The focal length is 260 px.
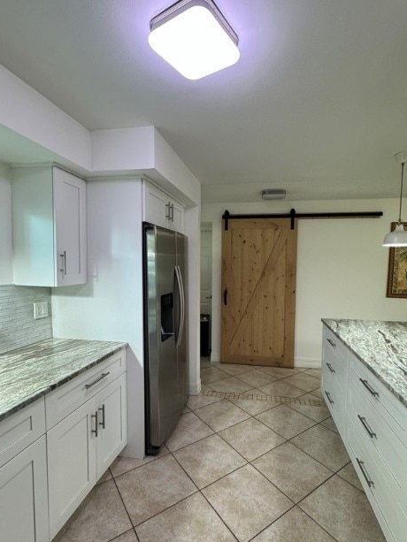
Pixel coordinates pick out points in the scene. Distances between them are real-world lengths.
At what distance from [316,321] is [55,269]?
3376 mm

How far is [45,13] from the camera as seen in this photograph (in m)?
1.04

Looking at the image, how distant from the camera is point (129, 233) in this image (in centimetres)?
198

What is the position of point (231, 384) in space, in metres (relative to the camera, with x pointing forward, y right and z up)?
(3.19, 0.36, -1.44)

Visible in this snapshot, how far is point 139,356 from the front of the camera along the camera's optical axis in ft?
6.46

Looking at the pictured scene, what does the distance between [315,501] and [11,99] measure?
9.24 feet

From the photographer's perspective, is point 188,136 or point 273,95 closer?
point 273,95

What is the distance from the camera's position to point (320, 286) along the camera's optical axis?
146 inches

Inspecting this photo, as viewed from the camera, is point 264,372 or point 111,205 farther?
point 264,372

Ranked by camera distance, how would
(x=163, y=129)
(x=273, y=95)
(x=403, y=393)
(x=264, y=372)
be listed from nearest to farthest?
(x=403, y=393) → (x=273, y=95) → (x=163, y=129) → (x=264, y=372)

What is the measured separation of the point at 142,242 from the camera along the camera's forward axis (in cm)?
194

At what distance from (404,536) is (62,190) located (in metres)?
2.60

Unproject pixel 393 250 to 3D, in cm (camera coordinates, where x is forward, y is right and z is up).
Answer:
(346, 265, 27)

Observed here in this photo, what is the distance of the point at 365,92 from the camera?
1375mm

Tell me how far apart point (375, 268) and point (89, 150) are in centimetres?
372

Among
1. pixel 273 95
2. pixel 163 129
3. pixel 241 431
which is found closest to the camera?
pixel 273 95

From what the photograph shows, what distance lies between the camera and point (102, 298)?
80.5 inches

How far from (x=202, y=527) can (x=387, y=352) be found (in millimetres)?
1578

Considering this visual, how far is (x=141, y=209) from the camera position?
1953 millimetres

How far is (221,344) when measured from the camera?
3.95m

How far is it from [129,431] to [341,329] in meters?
2.00

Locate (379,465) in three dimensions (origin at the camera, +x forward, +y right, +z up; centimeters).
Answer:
(127, 94, -104)

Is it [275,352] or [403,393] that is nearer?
[403,393]
